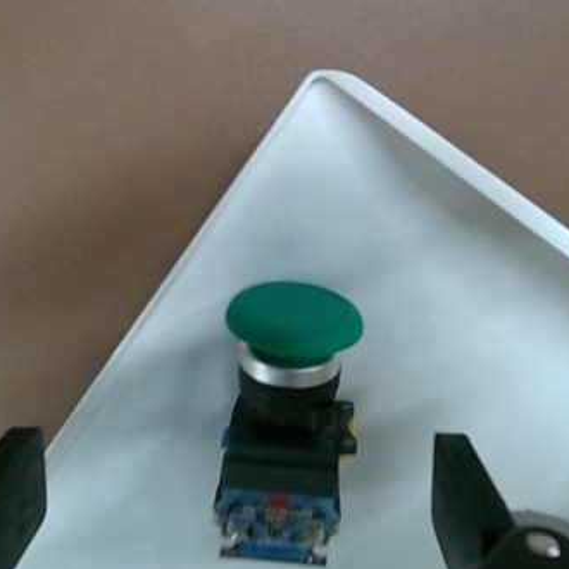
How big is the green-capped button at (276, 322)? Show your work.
True span: about 4.0 cm
Endpoints: (226, 317), (361, 331)
Span in the image = sqrt((361 - 226)^2 + (331 - 317)^2) = 136 px
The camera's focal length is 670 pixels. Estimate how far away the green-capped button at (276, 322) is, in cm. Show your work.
Depth = focal length * true span / span in the image = 670 * 4.0 / 136 = 19.7 cm
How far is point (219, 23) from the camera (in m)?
0.264
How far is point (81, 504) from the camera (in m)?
0.227
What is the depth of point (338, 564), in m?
0.238
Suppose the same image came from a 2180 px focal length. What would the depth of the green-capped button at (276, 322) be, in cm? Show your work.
Depth = focal length * true span / span in the image = 2180 * 4.0 / 136 = 64.1 cm
